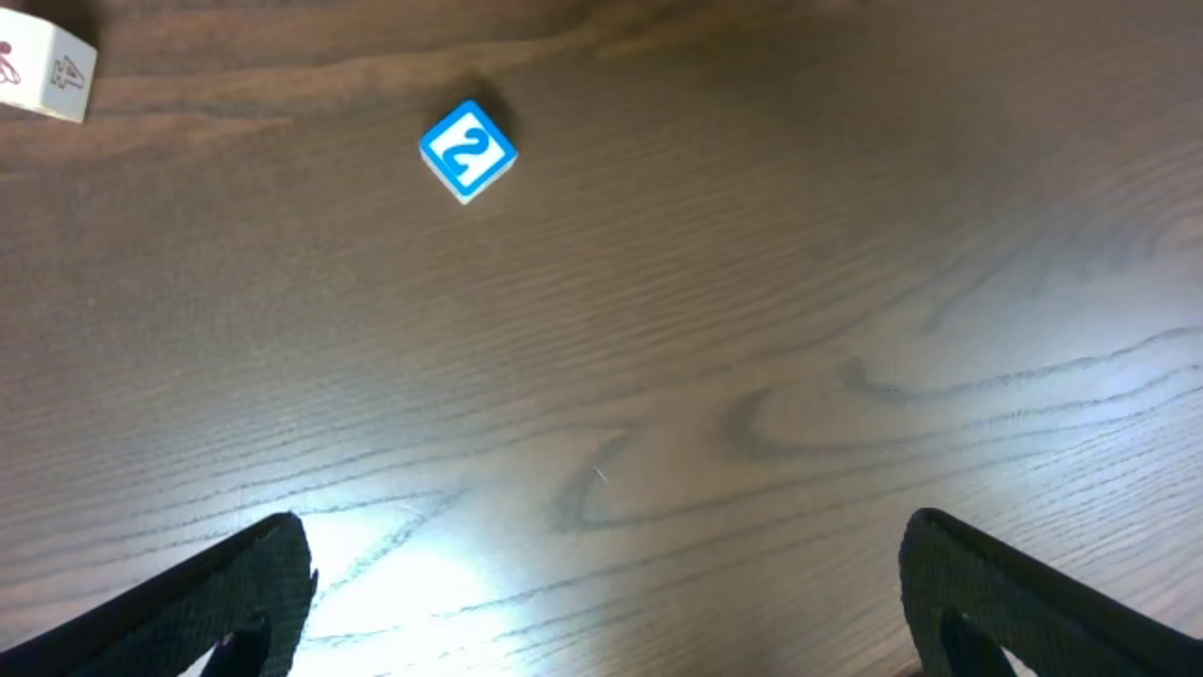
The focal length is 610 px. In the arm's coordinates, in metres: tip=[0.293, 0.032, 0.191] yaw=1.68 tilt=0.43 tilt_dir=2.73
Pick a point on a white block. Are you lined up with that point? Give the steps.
White block: at (47, 59)
Where the gripper would land: (504, 384)
Error right in the image ≈ -0.165 m
Error up in the image ≈ 0.127 m
Image right, in the arm's axes = (cos(yaw), sin(yaw)) = (cos(1.68), sin(1.68)) = (-0.109, 0.994)
Image up, in the arm's axes = (-sin(yaw), cos(yaw)) = (-0.994, -0.109)
Move = error right * image right + error up * image up = -0.165 * (-0.109, 0.994) + 0.127 * (-0.994, -0.109) = (-0.108, -0.178) m
Target = tip + move = (0.293, 0.032) + (-0.108, -0.178) = (0.185, -0.146) m
Distance to move = sqrt((-0.108)^2 + (-0.178)^2) = 0.208 m
Lined up (within 0.02 m)? 0.208 >= 0.02, so no
